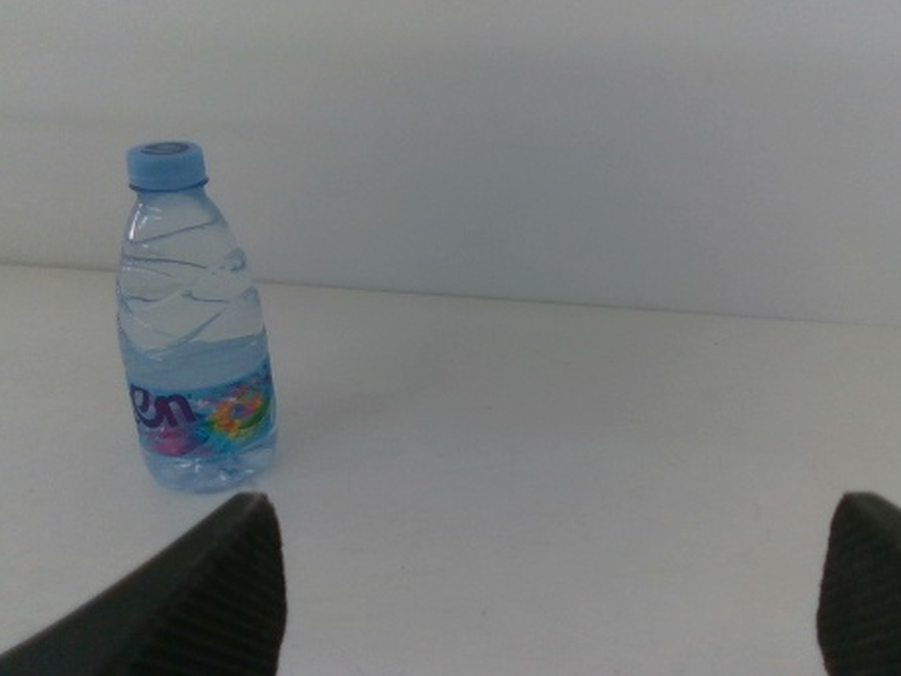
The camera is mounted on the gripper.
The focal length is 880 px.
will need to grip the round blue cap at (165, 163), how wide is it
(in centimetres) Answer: Approximately 3.1 cm.
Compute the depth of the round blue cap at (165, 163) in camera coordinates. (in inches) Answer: Approximately 15.0 in.
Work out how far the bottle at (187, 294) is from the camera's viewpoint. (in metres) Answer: Approximately 0.396 m.
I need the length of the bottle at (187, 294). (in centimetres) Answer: Approximately 16.7 cm.
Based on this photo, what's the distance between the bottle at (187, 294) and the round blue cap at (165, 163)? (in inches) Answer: Approximately 2.3 in.
